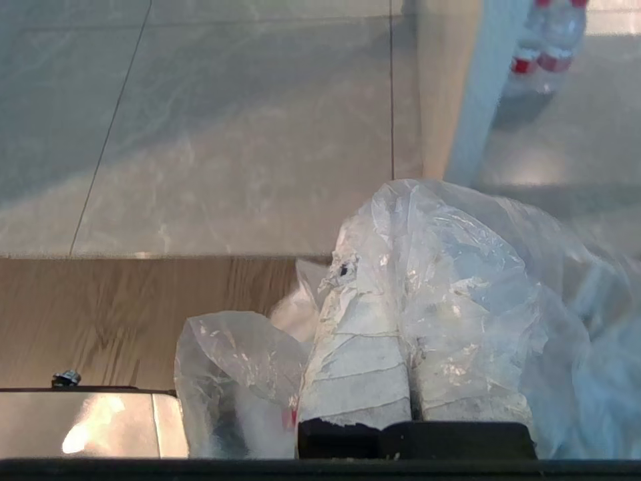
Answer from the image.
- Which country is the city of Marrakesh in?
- Marrakesh is in Morocco.
- Can you tell how far the surface at (429, 166) is from the camera? (in inches) Round it.
- 28 inches
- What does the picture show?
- A gripper with worn, pale wrapped fingers is in front of crumpled clear plastic, with grey tile-like panels, a wood-grain surface and plastic bottles also in view.
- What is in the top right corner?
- There are clear plastic bottles with red caps there.
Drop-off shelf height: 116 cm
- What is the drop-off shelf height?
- The drop-off shelf height is 116 cm.
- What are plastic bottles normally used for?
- They are normally used for holding drinks such as water.
